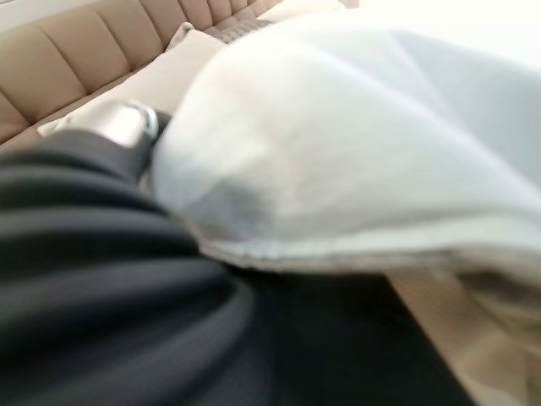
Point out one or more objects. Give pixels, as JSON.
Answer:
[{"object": "white cloth", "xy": [338, 144]}]

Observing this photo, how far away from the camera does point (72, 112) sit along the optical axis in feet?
2.312
